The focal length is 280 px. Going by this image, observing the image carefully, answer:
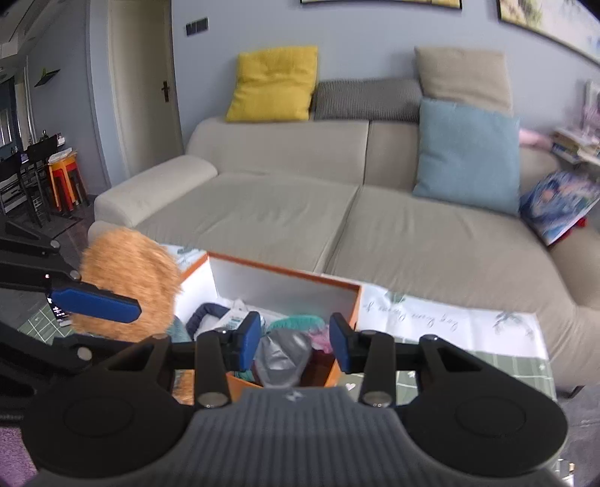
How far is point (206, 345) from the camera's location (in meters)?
0.091

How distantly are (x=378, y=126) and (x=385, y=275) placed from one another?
2.482ft

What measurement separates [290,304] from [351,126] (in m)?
0.914

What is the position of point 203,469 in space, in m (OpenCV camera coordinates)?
(-0.017, 0.039, 0.037)

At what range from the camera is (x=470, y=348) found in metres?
0.419

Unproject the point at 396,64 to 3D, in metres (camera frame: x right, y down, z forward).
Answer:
(0.458, -0.858, 1.015)

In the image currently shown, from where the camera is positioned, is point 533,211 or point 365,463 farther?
point 533,211

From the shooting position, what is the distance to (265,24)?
1.098 metres

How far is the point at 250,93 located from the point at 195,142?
0.409 metres

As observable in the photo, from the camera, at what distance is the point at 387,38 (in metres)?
0.956

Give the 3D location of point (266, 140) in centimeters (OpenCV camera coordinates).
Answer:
(-14.2, -52.1, 123.6)

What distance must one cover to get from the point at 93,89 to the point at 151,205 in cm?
181.2

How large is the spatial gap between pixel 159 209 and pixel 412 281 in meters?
0.953

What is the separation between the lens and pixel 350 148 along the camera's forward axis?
1118mm

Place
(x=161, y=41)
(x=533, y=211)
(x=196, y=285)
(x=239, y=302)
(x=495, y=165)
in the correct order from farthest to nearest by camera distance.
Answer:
(x=161, y=41) → (x=495, y=165) → (x=533, y=211) → (x=239, y=302) → (x=196, y=285)

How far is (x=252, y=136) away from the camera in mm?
1254

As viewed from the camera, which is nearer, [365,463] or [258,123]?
[365,463]

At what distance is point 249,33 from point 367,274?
4.566ft

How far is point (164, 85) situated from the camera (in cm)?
241.3

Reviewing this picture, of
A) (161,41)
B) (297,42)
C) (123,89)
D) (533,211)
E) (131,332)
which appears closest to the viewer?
(131,332)

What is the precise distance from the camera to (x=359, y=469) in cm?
3.9

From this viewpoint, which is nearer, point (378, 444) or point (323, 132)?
point (378, 444)

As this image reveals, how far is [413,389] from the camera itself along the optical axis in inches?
14.59
